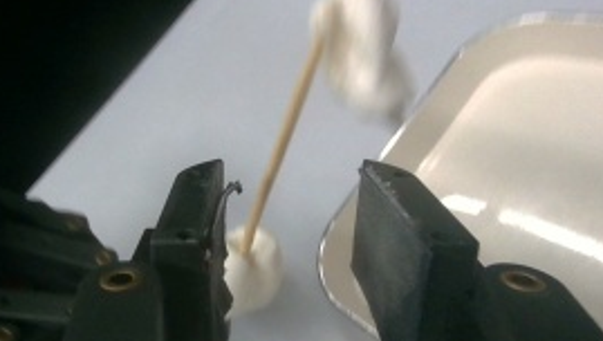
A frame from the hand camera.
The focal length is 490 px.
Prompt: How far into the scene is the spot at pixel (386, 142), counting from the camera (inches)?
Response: approx. 9.8 in

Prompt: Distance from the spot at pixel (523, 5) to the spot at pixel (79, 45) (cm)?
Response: approx. 91.3 cm

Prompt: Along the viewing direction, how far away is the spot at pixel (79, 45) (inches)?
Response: approx. 37.5 in

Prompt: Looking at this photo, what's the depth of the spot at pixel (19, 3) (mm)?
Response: approx. 864 mm

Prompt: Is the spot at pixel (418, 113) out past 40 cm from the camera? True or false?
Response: false

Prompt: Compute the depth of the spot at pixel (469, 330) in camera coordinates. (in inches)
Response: approx. 2.9 in

